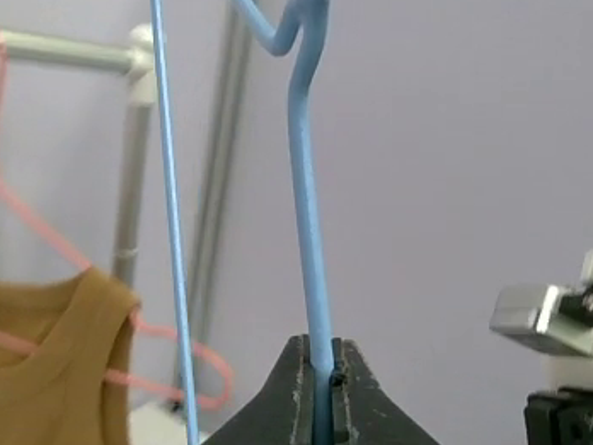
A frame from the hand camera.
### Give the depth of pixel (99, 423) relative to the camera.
18.3 inches

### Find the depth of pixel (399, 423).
3.7 inches

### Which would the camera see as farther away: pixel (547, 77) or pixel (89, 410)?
pixel (547, 77)

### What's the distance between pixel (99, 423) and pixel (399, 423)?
16.3 inches

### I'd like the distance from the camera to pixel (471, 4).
29.5 inches

